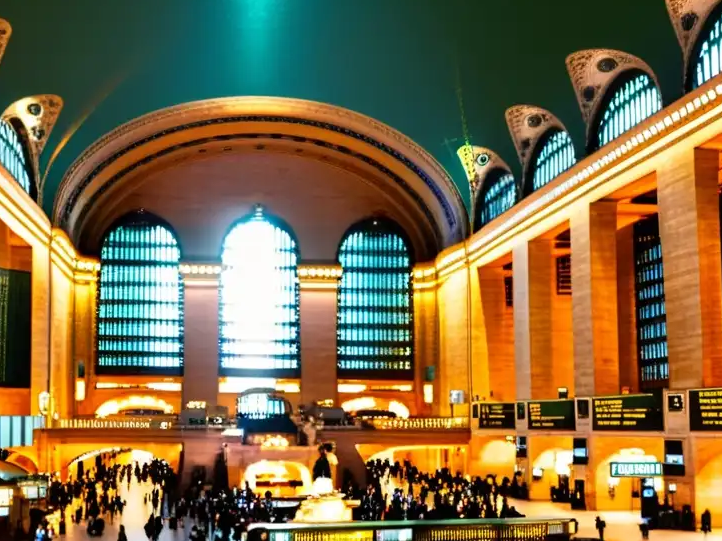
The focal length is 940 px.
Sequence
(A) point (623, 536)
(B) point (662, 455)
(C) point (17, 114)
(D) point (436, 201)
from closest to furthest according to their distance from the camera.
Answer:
(A) point (623, 536) → (B) point (662, 455) → (C) point (17, 114) → (D) point (436, 201)

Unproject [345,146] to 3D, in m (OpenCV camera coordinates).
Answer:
(-0.84, -6.58, 50.20)

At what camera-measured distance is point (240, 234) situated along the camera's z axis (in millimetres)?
54501

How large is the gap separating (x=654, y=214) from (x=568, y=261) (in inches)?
218

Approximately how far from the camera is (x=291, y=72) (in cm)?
4144

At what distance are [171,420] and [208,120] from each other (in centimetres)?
1538

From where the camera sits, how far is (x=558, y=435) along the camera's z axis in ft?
114

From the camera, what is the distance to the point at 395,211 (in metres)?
54.8

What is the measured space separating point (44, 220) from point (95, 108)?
5253 mm

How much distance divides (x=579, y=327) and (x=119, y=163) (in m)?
25.5

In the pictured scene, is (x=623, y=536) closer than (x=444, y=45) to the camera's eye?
Yes

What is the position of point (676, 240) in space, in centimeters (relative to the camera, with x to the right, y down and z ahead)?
(923, -87, 2792)

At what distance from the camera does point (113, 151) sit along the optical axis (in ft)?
151

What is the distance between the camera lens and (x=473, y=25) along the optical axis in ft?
108

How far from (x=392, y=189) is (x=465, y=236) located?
7445 mm

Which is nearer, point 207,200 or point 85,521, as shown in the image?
point 85,521

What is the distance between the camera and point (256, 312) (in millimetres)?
54532

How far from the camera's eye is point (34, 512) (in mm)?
22632

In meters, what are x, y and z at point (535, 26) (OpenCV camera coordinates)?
(5.83, -8.15, 32.04)

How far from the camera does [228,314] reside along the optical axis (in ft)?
178

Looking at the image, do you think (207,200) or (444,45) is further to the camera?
(207,200)

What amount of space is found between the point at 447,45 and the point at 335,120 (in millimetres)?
13467

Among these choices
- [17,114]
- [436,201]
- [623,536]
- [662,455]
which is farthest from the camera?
[436,201]
